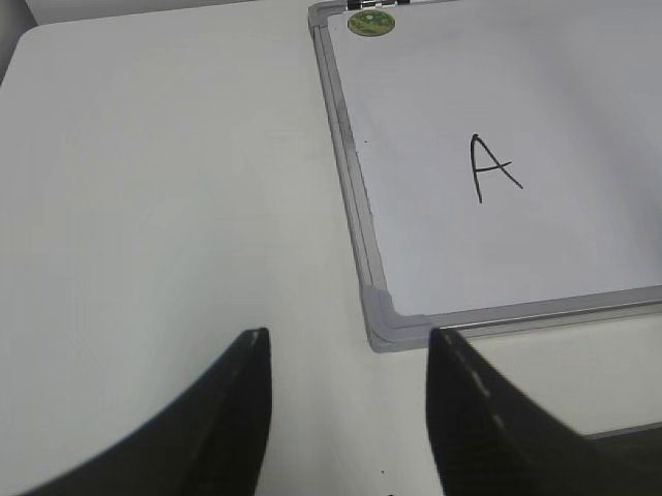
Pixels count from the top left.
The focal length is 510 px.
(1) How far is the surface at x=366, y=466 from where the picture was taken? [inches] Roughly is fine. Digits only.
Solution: 13
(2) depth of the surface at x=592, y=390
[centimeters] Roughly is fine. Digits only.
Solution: 35
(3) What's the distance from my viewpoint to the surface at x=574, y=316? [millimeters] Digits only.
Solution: 377
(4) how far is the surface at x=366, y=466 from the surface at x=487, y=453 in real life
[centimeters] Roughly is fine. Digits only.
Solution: 27
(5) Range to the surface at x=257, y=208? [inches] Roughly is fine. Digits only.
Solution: 18
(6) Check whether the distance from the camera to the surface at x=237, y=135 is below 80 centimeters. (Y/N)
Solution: Y
